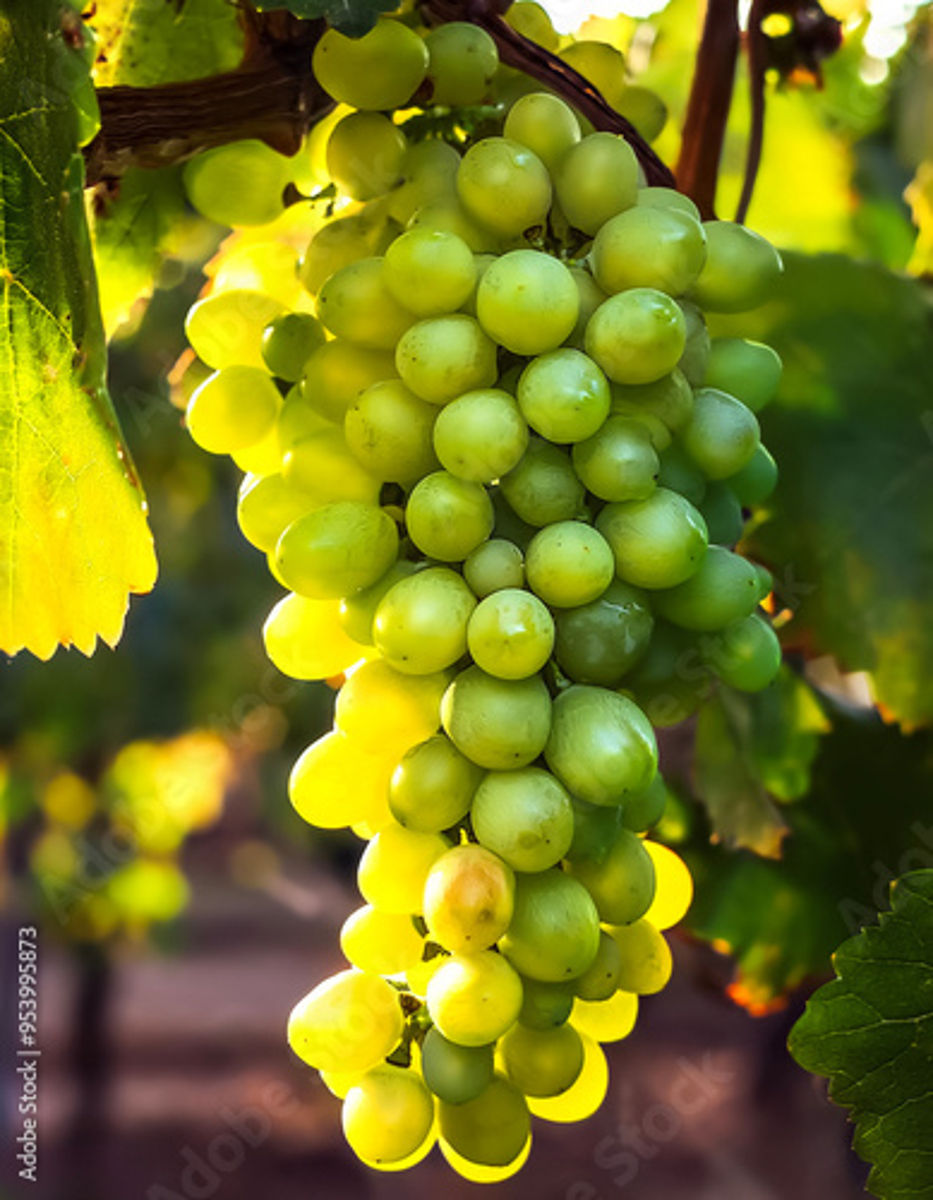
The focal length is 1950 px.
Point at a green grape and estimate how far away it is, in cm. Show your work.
Position in the image: (336, 550)
Edges: (279, 572), (396, 526)
Span in the image = sqrt((396 - 279)**2 + (572 - 526)**2) = 126 px
Actual span ~ 2.1 cm
Depth = focal length * actual span / span in the image = 1950 * 2.1 / 126 = 32.5 cm
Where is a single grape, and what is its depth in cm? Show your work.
Position in the image: (524, 817)
Edges: (485, 778), (562, 858)
Span in the image = sqrt((562 - 485)**2 + (858 - 778)**2) = 111 px
Actual span ~ 1.8 cm
Depth = focal length * actual span / span in the image = 1950 * 1.8 / 111 = 31.6 cm
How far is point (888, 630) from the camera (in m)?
0.476
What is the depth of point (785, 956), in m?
0.491
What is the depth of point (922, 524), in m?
0.480
